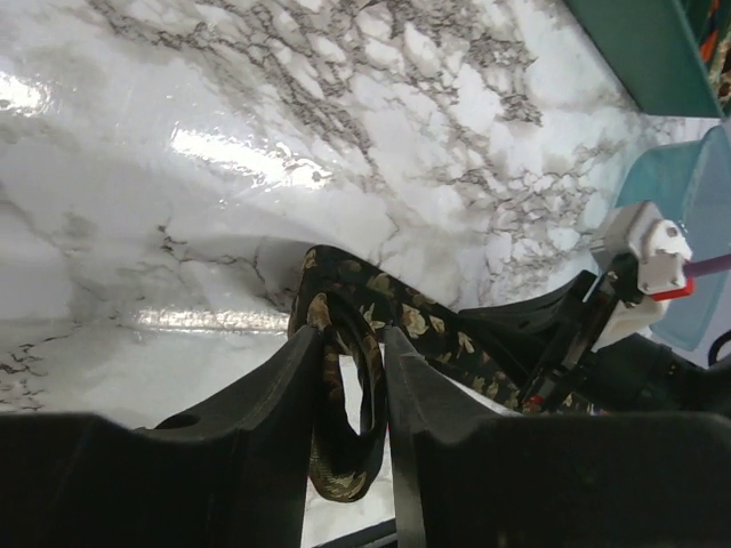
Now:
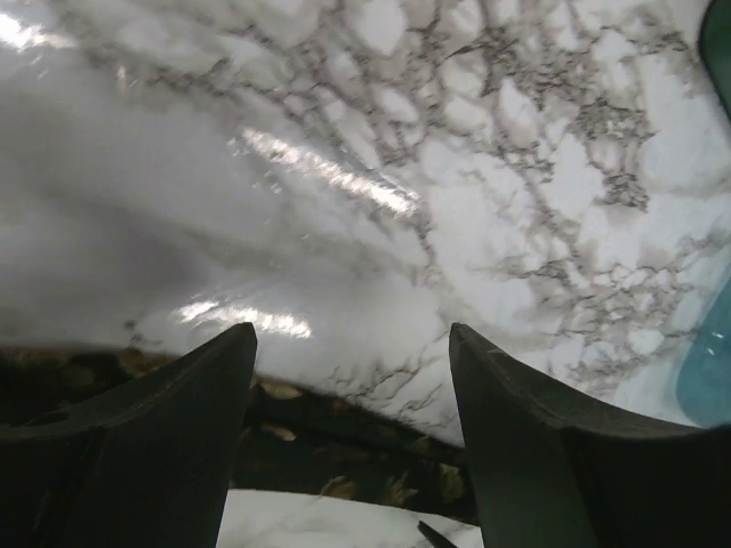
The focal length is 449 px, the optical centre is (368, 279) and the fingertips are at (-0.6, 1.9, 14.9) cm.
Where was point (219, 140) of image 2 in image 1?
[206, 83]
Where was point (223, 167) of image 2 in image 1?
[211, 103]
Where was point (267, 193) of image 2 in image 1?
[245, 121]
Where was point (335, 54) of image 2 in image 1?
[278, 12]
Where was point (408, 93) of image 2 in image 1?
[336, 39]
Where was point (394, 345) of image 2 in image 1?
[357, 241]
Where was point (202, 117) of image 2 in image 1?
[192, 66]
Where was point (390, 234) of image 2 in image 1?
[340, 151]
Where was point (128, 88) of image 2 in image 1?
[139, 48]
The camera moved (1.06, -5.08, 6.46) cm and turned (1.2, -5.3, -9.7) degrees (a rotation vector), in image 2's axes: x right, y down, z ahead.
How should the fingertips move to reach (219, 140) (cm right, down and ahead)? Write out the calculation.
In image 1: (206, 83)
Lens distortion: small
Corrected for the turn = (206, 83) rotated by (-1.2, 5.3, 9.7) degrees = (286, 79)
Shift in x = 286 - 219 = 67 px
Pixels from centre = 286 - 368 = -82 px
Depth = (focal length * move right - pixels from centre * move ahead) / shift = (449 * 1.06 - (-82) * 6.46) / 67 = (475.94 - (-529.72)) / 67 = 1005.66 / 67 = 15.0 cm
Right of the camera = (x - centre x) * depth / focal length = (219 - 368) * 15.0 / 449 = -5.0 cm
Down from the camera = (y - centre y) * depth / focal length = (140 - 279) * 15.0 / 449 = -4.6 cm
Offset = (right, down, depth) - fingertips = (-5.0, -4.6, 15.0) - (-0.6, 1.9, 14.9) = (-4.4, -6.5, 0.1) cm
Is that point where the fingertips would close? no
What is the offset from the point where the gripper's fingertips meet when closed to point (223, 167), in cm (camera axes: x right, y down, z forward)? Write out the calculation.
In image 1: (211, 103)
Lens distortion: small
Corrected for the turn = (211, 103) rotated by (-1.2, 5.3, 9.7) degrees = (287, 98)
Shift in y = 98 - 167 = -69 px
Pixels from centre = 98 - 279 = -181 px
Depth = (focal length * move down - pixels from centre * move ahead) / shift = (449 * (-5.08) - (-181) * 6.46) / (-69) = (-2280.92 - (-1169.26)) / (-69) = -1111.66 / (-69) = 16.1 cm
Right of the camera = (x - centre x) * depth / focal length = (223 - 368) * 16.1 / 449 = -5.2 cm
Down from the camera = (y - centre y) * depth / focal length = (167 - 279) * 16.1 / 449 = -4.0 cm
Offset = (right, down, depth) - fingertips = (-5.2, -4.0, 16.1) - (-0.6, 1.9, 14.9) = (-4.6, -5.9, 1.2) cm
Is that point where the fingertips would close? no
